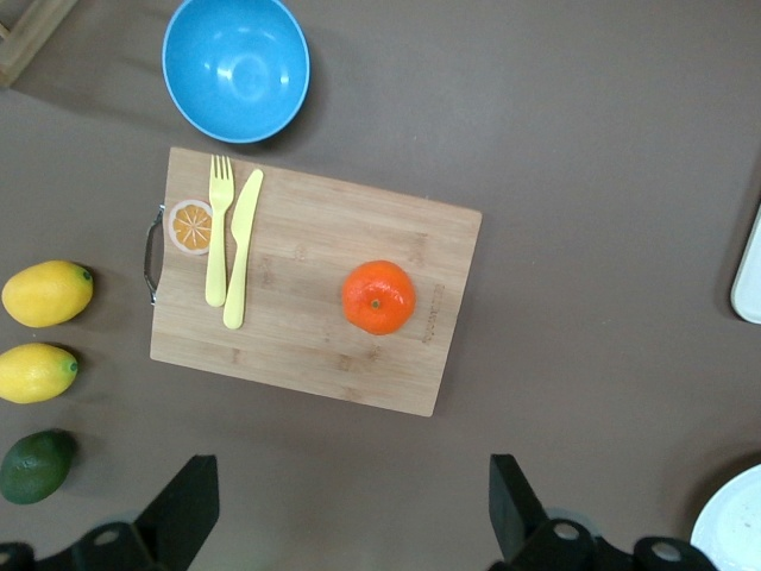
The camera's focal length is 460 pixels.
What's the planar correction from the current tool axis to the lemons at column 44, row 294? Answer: Left 0.329 metres / up 0.033 metres
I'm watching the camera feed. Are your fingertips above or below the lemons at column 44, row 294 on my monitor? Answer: Below
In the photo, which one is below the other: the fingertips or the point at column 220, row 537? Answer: The point at column 220, row 537
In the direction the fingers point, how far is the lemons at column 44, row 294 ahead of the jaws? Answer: 0.294 metres
